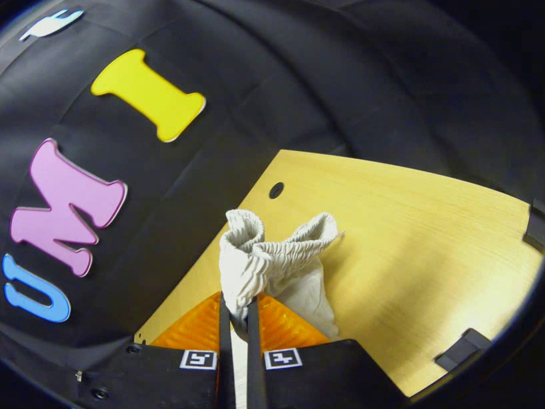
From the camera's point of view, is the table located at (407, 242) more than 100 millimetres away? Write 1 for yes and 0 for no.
1
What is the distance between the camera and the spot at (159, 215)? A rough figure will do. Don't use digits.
Five hundred fourteen millimetres
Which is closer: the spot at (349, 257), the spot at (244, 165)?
The spot at (349, 257)
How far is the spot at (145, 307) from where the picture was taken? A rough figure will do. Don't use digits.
Five hundred fifty-five millimetres
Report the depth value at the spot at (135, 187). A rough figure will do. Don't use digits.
Four hundred fifty-two millimetres
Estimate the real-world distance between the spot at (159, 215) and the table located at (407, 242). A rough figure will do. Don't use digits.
Five hundred fifty-four millimetres
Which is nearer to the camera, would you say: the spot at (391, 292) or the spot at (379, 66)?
The spot at (391, 292)
